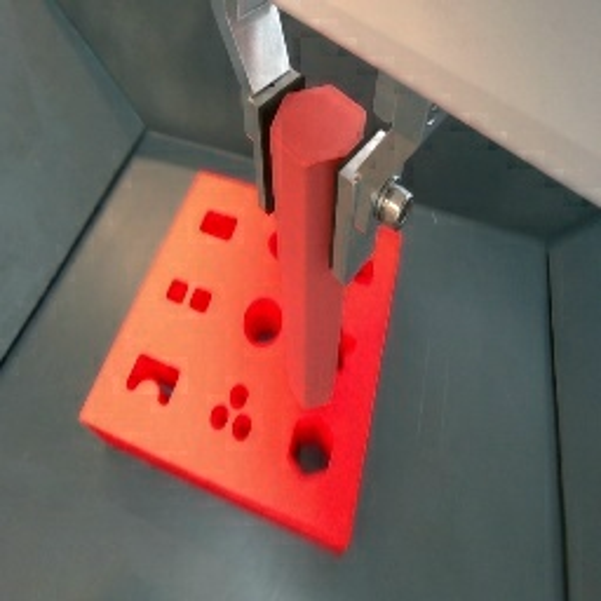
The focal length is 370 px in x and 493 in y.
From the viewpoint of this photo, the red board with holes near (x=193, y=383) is 31 cm away.
